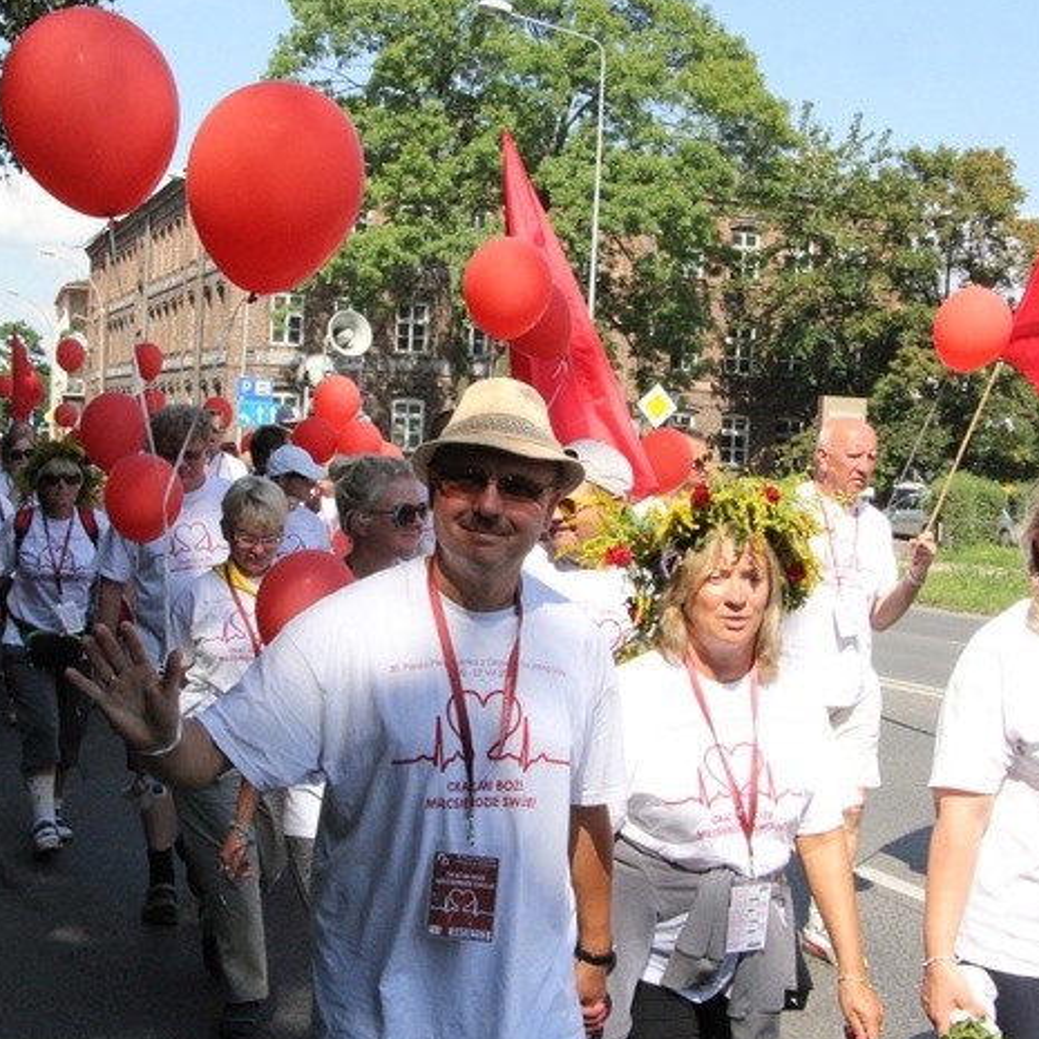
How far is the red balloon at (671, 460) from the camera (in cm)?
824.2
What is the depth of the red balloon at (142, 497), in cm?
552.0
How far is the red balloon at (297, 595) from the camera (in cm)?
425.4
